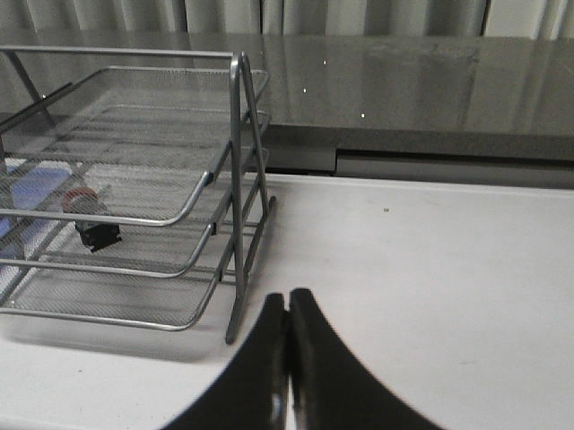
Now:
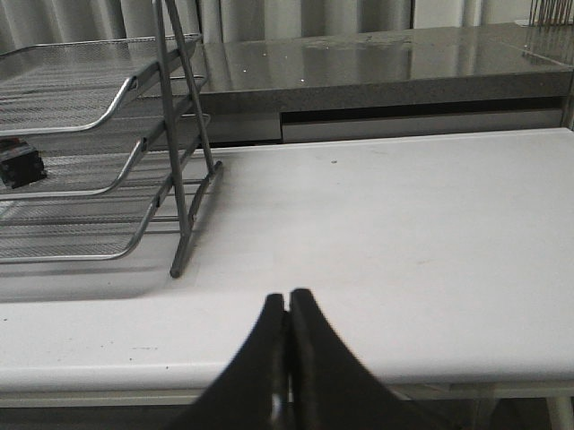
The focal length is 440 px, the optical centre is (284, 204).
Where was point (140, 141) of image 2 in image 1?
[210, 226]
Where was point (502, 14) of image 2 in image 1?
out of view
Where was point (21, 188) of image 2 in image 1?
[98, 253]
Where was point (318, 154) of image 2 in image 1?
[371, 197]
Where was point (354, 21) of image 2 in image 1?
[422, 17]
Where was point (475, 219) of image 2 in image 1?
[524, 311]
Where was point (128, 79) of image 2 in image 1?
[205, 173]
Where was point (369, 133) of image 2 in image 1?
[424, 175]
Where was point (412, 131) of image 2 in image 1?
[469, 179]
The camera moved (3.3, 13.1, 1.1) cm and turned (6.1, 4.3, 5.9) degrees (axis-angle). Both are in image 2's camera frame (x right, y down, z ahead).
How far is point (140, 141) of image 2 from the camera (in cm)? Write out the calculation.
Same point in image 1: (210, 226)
Lens distortion: small
Corrected for the turn = (210, 226) rotated by (-6.1, -4.3, -5.9) degrees = (180, 284)
Parallax in y = 284 - 141 = 143 px
Pixels from centre = 284 - 204 = 80 px
Depth = (focal length * move down - pixels from centre * move ahead) / parallax = (440 * 13.1 - 80 * 1.1) / 143 = (5764 - 88) / 143 = 5676 / 143 = 39.7 cm
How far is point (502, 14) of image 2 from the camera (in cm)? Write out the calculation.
Same point in image 1: out of view, so can't triangulate
Estimated depth ~ 126.5 cm
